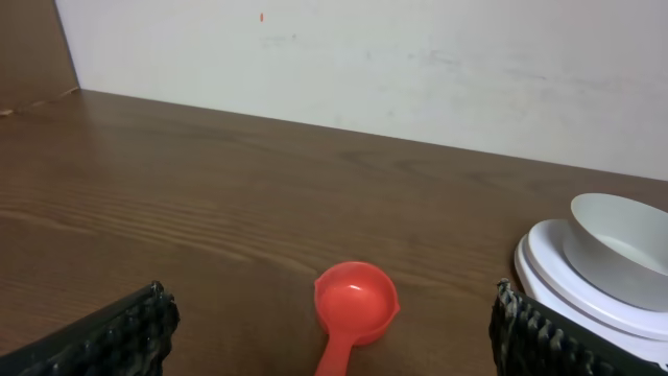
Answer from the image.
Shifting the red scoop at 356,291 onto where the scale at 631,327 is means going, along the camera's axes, 21.8 cm right, 1.9 cm down and 3.4 cm back.
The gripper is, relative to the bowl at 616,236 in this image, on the left.
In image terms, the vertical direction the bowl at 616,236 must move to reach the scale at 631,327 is down.
